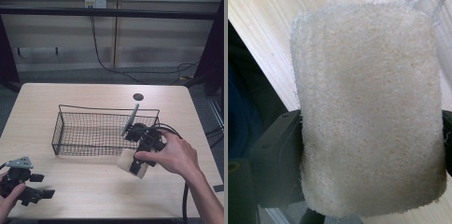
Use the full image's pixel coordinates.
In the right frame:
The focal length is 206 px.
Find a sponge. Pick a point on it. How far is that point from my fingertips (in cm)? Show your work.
Where the fingertips would meet: pixel (367, 122), depth ≈ 11.2 cm
Sponge: pixel (369, 106), depth ≈ 7.2 cm
Ahead = object depth - fingertip depth = 7.2 - 11.2 = -4.0 cm
Right of the fingertips ≈ -0.3 cm
Down from the fingertips ≈ -0.8 cm
Straight-line distance = sqrt(ahead^2 + right^2 + down^2) = sqrt((-4.0)^2 + (-0.3)^2 + (-0.8)^2) = 4.1 cm
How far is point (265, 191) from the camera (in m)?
0.068
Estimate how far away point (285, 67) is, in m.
0.238
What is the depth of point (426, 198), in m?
0.079
